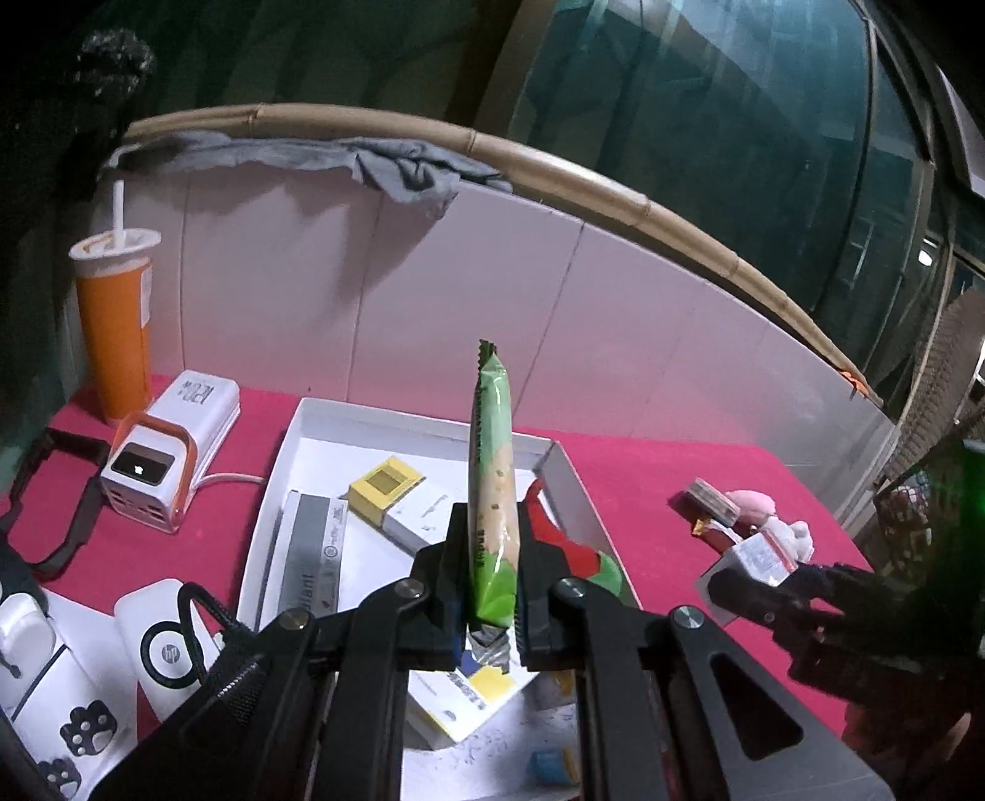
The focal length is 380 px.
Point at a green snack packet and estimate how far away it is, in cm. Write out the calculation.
Position in the image: (489, 486)
Opposite edges: (468, 491), (515, 491)
Size in pixels = 515 - 468 = 47 px
Actual size: about 1.2 cm
Depth = focal length * actual size / size in pixels = 380 * 1.2 / 47 = 9.7 cm
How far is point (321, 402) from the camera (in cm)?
30.3
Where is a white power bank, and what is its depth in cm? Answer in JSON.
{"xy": [168, 449], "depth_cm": 19.7}
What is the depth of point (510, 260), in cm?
34.9
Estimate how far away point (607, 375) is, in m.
0.46
